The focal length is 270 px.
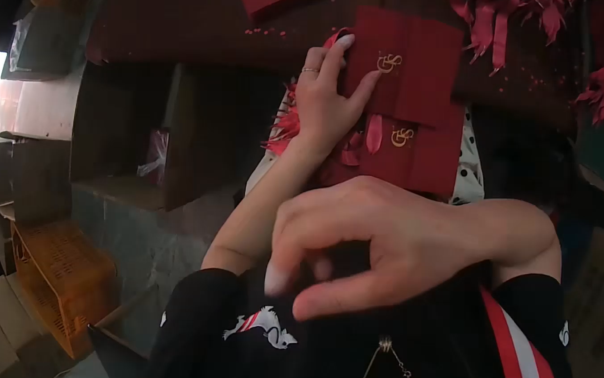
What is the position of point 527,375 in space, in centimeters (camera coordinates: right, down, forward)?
(16.1, 14.1, 11.4)

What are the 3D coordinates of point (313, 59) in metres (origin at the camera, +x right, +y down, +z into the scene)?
(0.009, -0.156, 0.305)

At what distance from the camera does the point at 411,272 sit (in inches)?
5.31

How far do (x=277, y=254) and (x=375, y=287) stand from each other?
0.191ft

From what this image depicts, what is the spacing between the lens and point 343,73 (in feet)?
1.078

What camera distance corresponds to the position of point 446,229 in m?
0.140

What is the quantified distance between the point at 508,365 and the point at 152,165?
0.746 metres

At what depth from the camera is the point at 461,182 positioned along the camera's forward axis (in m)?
0.361

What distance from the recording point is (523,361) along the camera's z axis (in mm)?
125

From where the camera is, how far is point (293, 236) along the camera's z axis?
0.483 ft

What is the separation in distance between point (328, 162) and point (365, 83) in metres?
0.117

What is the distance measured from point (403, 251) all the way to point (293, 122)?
32.0cm

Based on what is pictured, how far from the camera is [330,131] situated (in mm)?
333

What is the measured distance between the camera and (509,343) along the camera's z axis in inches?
5.69

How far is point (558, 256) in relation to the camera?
20.8 centimetres

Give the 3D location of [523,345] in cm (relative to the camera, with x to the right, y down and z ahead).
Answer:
(16.9, 12.5, 13.5)

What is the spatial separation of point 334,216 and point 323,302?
49mm
